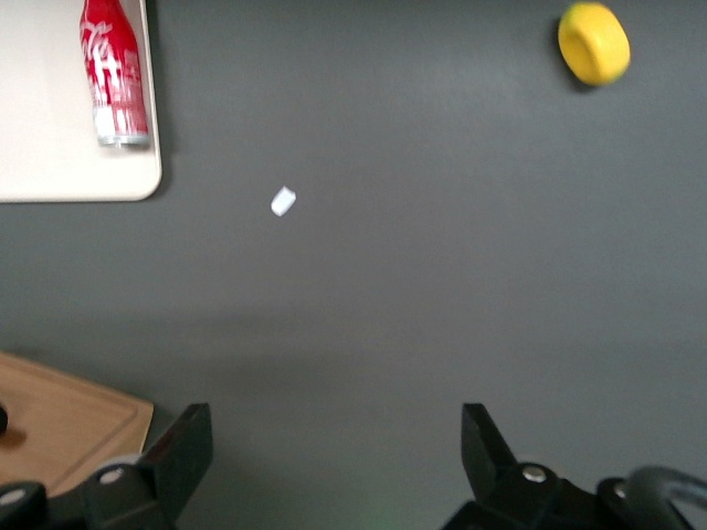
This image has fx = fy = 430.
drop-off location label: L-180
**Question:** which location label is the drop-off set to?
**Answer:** The drop-off is set to L-180.

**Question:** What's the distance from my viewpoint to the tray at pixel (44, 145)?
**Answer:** 49.2 cm.

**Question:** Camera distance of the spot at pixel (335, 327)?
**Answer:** 52.3 cm.

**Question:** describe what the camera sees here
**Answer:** A gray surface holds a cream tray with a red bottle on it, a yellow rounded object, a small white piece and part of a wooden board, with black gripper fingers at the bottom edge.

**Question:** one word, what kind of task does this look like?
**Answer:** Manipulation

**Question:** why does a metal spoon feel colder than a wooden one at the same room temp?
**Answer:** Metal conducts heat away from your hand faster than wood does.

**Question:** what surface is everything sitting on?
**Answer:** a plain gray tabletop

